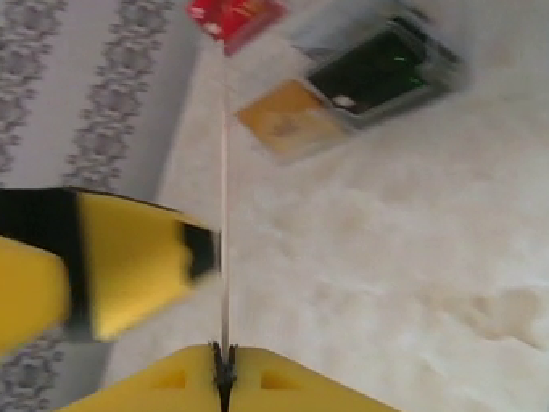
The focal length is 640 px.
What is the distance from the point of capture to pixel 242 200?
0.582 meters

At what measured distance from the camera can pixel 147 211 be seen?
23.6 centimetres

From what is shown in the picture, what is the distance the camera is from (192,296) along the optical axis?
2.011ft

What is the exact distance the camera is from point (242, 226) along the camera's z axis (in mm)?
568

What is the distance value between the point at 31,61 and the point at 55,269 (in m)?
0.678

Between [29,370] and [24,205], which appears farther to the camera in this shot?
[29,370]

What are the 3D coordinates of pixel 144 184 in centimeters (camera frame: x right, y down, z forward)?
(-17.2, -2.9, 82.4)

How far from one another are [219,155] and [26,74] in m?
0.284

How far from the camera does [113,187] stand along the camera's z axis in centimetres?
80.4

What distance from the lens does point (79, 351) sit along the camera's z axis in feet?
2.602

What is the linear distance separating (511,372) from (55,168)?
1.982 feet

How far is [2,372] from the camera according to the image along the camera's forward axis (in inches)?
29.41

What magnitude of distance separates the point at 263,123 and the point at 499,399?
0.265m

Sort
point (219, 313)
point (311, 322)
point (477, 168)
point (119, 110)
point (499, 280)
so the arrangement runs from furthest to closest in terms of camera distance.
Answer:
point (119, 110) → point (219, 313) → point (311, 322) → point (477, 168) → point (499, 280)

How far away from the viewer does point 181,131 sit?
764 millimetres

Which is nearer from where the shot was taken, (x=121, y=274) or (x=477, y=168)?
(x=121, y=274)

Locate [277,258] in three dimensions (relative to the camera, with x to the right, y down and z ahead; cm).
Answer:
(0.2, 4.0, 50.6)

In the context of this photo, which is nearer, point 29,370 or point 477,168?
point 477,168

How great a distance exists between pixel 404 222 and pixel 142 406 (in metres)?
0.337

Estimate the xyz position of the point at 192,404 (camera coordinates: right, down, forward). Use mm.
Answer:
(-10, 23, 75)

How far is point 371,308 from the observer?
402 millimetres

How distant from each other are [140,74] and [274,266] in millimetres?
417

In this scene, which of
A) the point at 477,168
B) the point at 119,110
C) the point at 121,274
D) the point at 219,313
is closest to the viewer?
the point at 121,274
